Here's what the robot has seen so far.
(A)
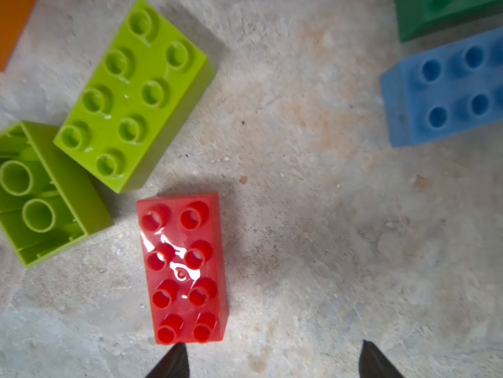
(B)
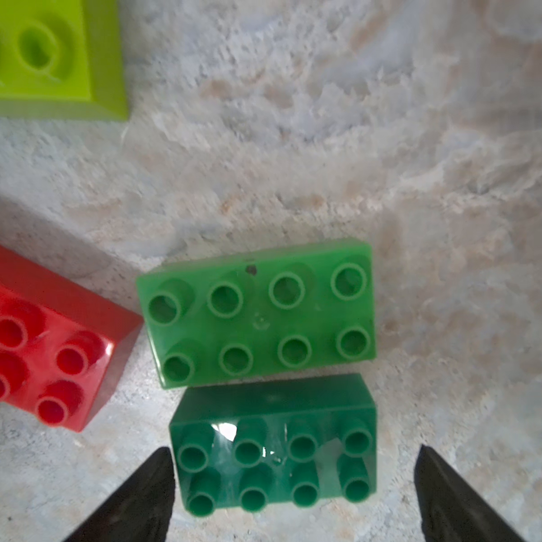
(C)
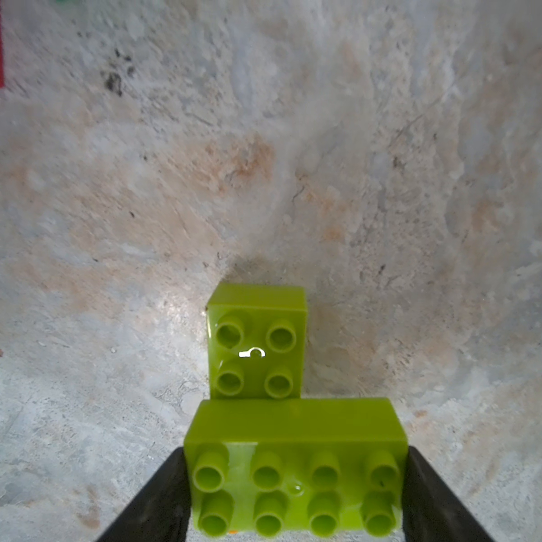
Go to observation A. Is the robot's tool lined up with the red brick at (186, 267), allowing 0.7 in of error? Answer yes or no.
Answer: No
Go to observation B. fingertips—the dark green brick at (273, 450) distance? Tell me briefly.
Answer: About 0.3 in from the dark green brick at (273, 450).
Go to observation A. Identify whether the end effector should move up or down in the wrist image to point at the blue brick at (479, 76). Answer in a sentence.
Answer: Shift up, then it points at the blue brick at (479, 76).
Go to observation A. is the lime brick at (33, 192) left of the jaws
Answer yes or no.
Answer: Yes
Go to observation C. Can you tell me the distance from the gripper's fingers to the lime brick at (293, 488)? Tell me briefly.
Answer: About 0.3 in from the lime brick at (293, 488).
